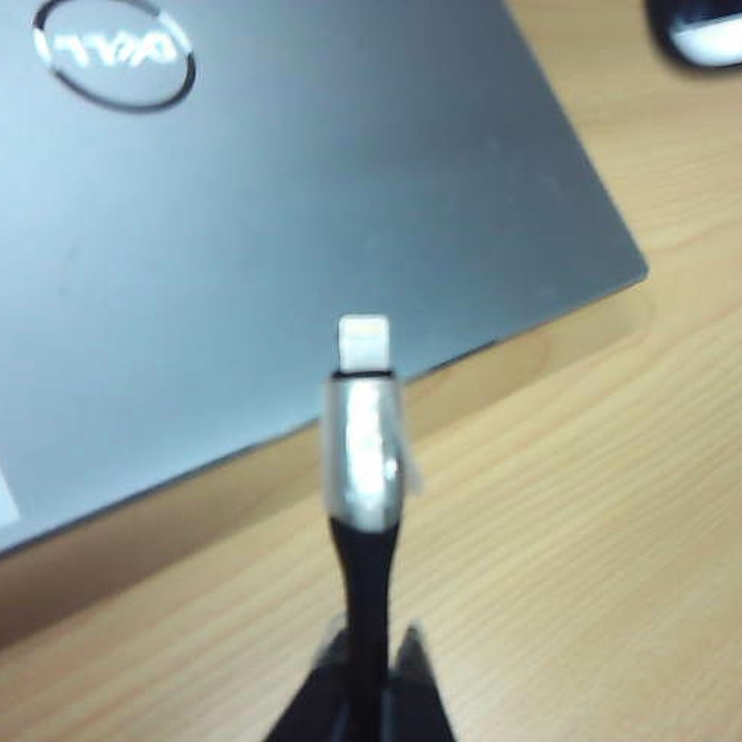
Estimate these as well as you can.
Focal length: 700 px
I want to know the distance between the gripper fingertips and the silver laptop. (in inches) Answer: 5.6
